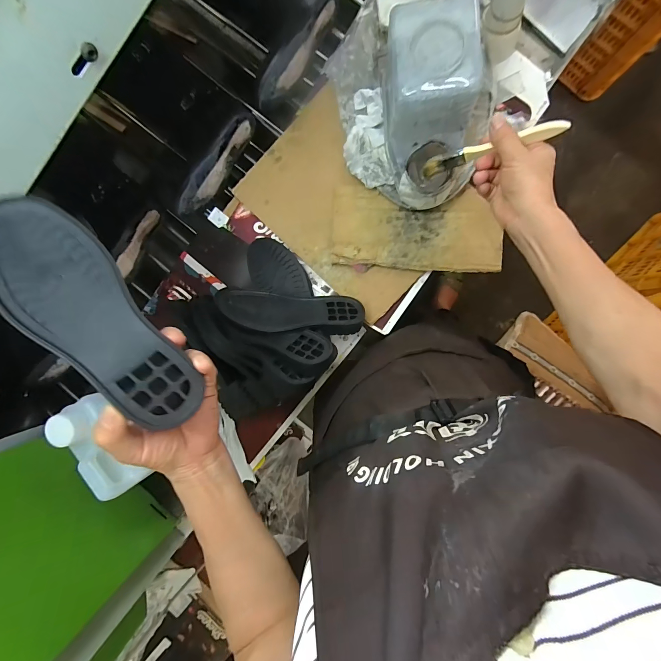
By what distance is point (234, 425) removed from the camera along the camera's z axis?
549 millimetres

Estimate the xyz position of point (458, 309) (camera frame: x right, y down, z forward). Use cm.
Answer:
(50.0, -8.3, 123.9)

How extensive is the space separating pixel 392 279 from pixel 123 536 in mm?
571

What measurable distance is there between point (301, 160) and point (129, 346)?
0.40 metres

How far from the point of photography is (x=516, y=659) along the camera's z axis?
0.12 meters

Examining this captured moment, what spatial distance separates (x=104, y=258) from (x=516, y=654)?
34.8 centimetres

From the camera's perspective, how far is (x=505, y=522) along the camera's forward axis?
5.54 inches

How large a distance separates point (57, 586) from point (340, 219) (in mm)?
608

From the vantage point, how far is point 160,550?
0.53 meters

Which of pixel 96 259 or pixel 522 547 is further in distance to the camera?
pixel 96 259

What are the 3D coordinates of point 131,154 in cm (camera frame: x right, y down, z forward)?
(-35.9, -31.8, 57.2)

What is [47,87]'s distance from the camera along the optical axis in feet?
0.88

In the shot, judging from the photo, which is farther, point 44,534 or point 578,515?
point 44,534

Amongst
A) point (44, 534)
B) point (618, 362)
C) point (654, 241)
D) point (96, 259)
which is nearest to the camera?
point (96, 259)

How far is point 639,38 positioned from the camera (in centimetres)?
94.2

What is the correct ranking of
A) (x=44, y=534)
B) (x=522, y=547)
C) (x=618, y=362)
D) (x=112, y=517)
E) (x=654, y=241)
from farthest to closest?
(x=654, y=241), (x=112, y=517), (x=44, y=534), (x=618, y=362), (x=522, y=547)

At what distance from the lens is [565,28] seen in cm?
48.2

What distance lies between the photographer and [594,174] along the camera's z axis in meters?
1.26

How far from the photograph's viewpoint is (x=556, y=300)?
1.146ft

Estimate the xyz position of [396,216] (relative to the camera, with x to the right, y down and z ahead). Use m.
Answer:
(0.103, -0.177, 0.493)

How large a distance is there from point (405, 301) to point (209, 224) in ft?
1.18

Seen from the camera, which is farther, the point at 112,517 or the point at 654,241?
the point at 654,241

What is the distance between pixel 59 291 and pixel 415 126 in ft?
1.43
